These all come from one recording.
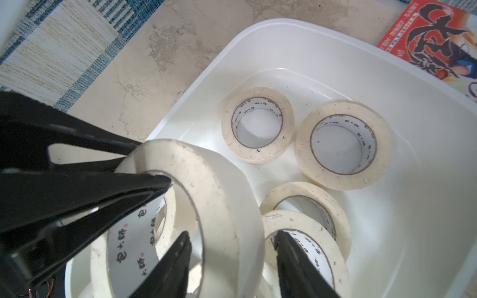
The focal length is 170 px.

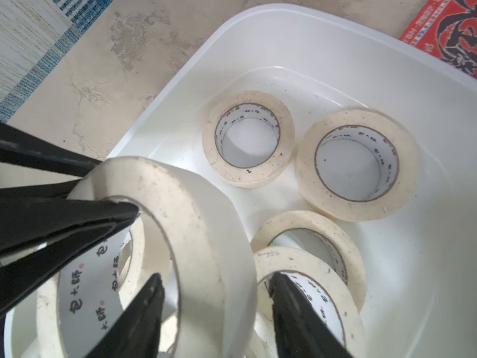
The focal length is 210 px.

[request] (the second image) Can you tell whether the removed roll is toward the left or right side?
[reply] right
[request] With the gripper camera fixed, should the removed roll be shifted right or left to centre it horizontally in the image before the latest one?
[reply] left
